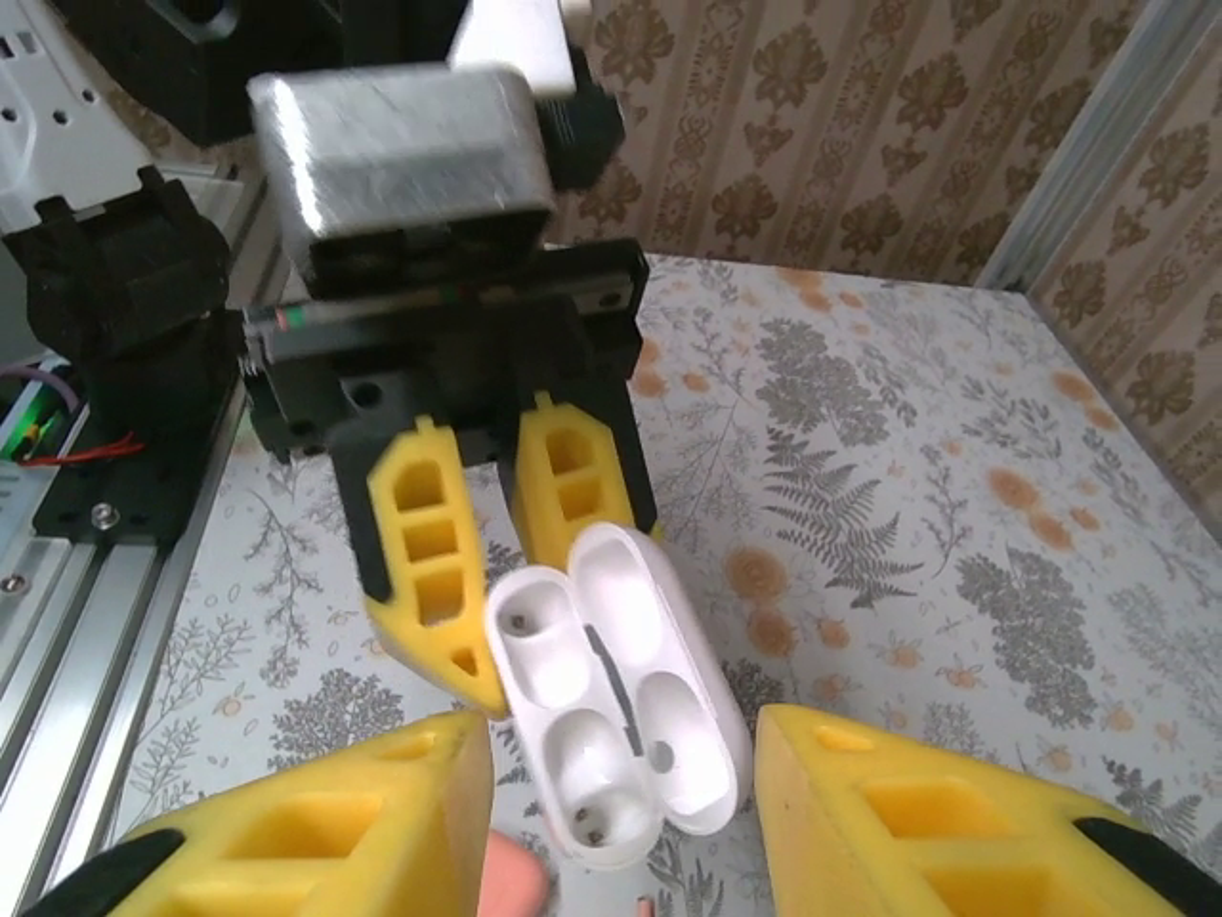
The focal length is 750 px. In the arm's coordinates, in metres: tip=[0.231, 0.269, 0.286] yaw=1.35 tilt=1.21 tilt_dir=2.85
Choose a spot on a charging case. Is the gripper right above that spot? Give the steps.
Charging case: pixel (631, 726)
Going straight down, the gripper lands at: (558, 874)
Error right in the picture ≈ 0.010 m
Error up in the picture ≈ 0.023 m
Picture right, in the arm's axes = (cos(yaw), sin(yaw)) = (cos(1.35), sin(1.35)) = (0.219, 0.976)
Picture up, in the arm's axes = (-sin(yaw), cos(yaw)) = (-0.976, 0.219)
Move = error right * picture right + error up * picture up = 0.010 * (0.219, 0.976) + 0.023 * (-0.976, 0.219) = (-0.020, 0.015) m
Goal = tip + move = (0.231, 0.269) + (-0.020, 0.015) = (0.211, 0.284) m
Distance to move = sqrt((-0.020)^2 + 0.015^2) = 0.025 m
Lined up (within 0.02 m)? 0.025 >= 0.02, so no
